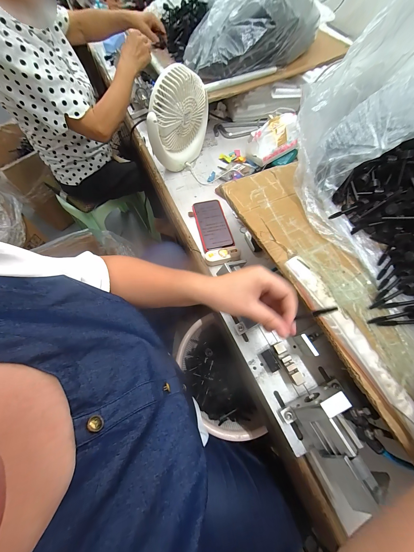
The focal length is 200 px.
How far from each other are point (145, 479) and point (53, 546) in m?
0.069

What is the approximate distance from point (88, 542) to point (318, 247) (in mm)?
414

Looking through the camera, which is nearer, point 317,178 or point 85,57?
point 317,178

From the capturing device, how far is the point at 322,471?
319 mm

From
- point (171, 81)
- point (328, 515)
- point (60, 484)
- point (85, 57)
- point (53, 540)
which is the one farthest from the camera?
point (85, 57)

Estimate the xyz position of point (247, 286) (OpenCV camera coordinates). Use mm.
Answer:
(52, 14, 253)

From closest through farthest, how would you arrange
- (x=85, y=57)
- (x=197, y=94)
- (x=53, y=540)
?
(x=53, y=540) → (x=197, y=94) → (x=85, y=57)

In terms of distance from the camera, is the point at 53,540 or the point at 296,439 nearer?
the point at 53,540

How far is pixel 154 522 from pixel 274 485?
1.389ft

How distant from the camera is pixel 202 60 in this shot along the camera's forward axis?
22.49 inches

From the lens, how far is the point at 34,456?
0.511 ft

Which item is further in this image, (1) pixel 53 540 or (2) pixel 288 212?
(2) pixel 288 212

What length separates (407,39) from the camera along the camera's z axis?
30.8cm

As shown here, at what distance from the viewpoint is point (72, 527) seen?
0.427 ft

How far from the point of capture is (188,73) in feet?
1.453

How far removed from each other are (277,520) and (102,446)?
48.1 cm

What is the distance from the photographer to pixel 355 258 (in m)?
0.335

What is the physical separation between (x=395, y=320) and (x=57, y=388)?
431mm

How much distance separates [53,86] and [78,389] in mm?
711

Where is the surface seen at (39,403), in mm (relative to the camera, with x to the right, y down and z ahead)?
(-146, 111, 172)

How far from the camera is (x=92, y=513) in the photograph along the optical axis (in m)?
0.140

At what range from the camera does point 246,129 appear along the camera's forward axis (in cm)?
69.5

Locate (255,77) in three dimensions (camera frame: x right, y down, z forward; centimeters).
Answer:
(14.7, -60.1, 60.0)
